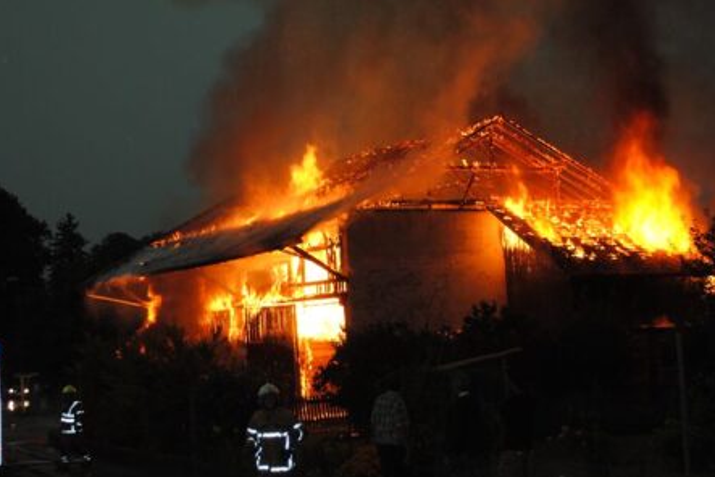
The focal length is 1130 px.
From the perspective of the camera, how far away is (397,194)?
962 inches

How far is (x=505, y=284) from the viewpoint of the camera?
83.1 feet

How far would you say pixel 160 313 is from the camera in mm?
31406

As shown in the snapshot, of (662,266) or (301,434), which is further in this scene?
(662,266)

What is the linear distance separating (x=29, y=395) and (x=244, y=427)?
91.7 ft

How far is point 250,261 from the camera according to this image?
28.1 meters

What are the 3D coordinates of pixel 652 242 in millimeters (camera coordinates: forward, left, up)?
(25726, -6815, -93)

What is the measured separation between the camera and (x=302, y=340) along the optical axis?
2603 centimetres

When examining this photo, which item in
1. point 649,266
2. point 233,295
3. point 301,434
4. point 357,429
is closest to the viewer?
point 301,434

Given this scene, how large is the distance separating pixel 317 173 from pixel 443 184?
605 centimetres

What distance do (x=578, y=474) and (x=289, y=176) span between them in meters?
18.5

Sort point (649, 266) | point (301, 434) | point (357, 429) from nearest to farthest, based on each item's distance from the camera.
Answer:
point (301, 434)
point (357, 429)
point (649, 266)

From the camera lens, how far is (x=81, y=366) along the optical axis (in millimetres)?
23423

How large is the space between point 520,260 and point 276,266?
6.01m

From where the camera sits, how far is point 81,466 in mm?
17826

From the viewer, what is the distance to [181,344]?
1913 centimetres

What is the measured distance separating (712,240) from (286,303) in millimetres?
13400

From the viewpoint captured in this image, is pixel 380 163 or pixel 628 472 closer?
pixel 628 472

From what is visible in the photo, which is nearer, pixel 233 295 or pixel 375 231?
pixel 375 231

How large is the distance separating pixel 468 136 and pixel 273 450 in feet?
47.8

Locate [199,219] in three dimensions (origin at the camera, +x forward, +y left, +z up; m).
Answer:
(34.71, 4.84, 0.57)

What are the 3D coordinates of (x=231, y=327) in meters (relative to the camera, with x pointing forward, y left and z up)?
(29.28, 3.25, -2.32)

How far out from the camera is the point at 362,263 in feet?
79.8
